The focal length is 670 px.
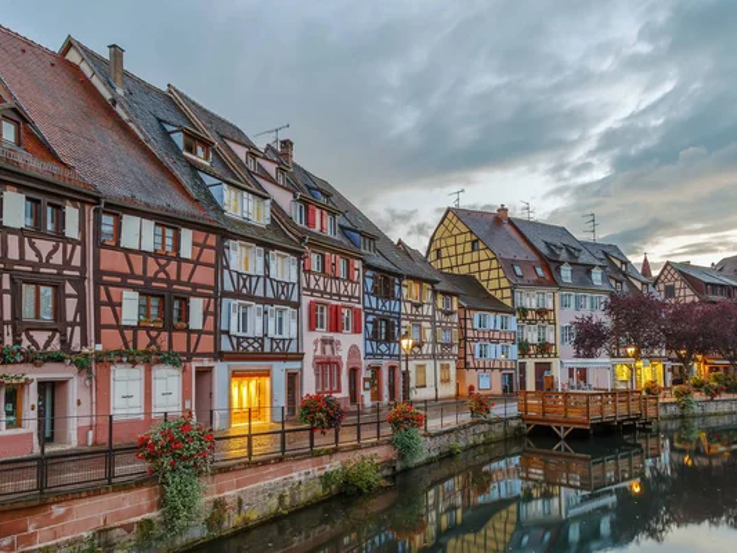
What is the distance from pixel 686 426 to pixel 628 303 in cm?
1124

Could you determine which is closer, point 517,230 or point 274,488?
point 274,488

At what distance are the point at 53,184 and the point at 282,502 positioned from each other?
9.70 metres

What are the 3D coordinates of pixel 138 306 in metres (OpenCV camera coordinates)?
(-6.62, 0.86, 19.26)

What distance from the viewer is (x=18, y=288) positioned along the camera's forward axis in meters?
15.7

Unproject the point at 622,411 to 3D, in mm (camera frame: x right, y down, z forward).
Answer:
(11873, 6294, 31604)

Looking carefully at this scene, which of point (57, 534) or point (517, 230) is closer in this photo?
point (57, 534)

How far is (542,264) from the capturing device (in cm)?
5049

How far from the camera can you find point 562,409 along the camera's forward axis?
3020 centimetres

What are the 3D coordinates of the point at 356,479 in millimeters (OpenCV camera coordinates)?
(-348, 5625, 18669)

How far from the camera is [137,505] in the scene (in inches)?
499

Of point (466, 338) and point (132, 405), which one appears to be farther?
point (466, 338)

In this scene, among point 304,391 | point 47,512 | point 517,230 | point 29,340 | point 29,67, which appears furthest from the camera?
point 517,230

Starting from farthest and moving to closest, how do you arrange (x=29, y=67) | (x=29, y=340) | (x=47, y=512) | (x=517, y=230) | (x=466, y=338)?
(x=517, y=230)
(x=466, y=338)
(x=29, y=67)
(x=29, y=340)
(x=47, y=512)

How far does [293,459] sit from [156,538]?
4.50 m

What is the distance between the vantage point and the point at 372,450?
20.1 metres

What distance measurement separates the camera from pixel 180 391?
2029 cm

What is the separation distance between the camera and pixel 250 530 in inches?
598

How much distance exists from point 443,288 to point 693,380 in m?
19.4

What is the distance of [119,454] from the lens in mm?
12917

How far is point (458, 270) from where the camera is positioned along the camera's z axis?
167 feet

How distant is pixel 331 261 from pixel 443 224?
24115 millimetres

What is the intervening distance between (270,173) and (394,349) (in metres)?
11.7
